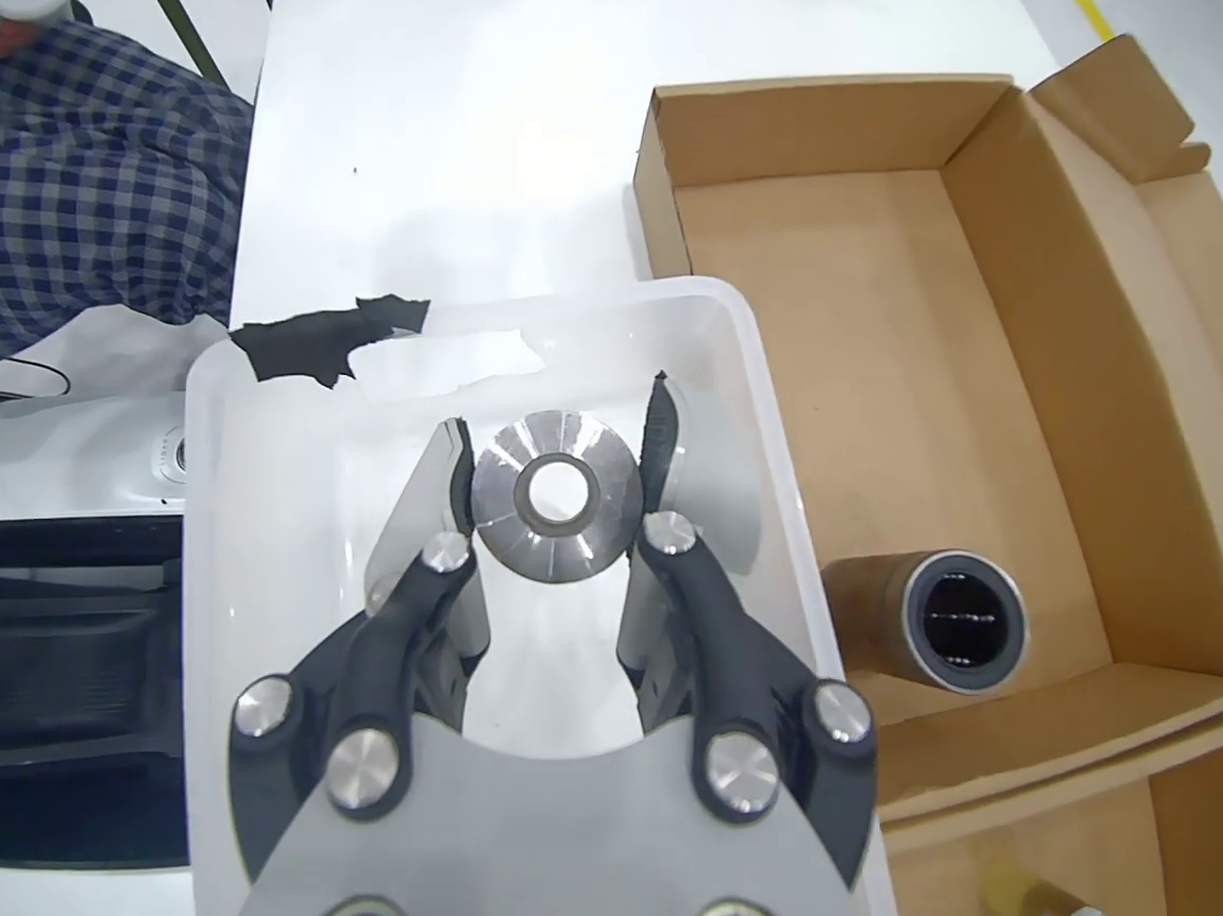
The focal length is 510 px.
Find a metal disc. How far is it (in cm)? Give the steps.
Position in the image: (537, 545)
Edge pixels: (557, 410), (557, 582)
Apparent size = 582 - 410 = 172 px
Physical size ≈ 3.7 cm
Depth = focal length · physical size / apparent size = 510 · 3.7 / 172 = 11.0 cm
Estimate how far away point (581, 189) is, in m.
0.305
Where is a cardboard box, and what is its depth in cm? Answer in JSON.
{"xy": [1012, 301], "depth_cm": 27.2}
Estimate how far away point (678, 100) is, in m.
0.243
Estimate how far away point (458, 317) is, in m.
0.176
